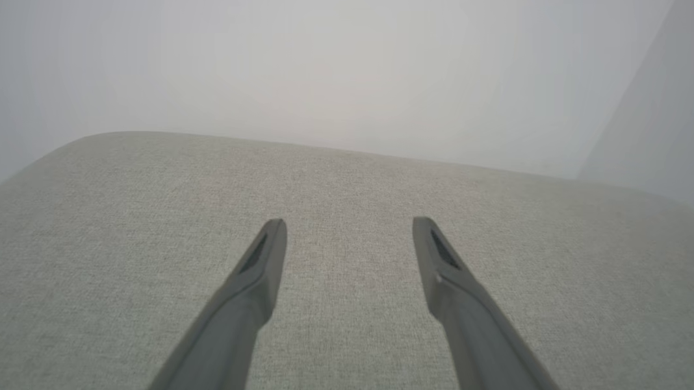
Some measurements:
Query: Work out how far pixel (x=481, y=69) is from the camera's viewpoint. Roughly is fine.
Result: 63 centimetres
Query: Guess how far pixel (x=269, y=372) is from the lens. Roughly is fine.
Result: 20 centimetres
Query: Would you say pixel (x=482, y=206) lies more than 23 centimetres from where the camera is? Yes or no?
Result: Yes
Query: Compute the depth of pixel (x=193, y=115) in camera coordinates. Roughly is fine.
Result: 64 centimetres
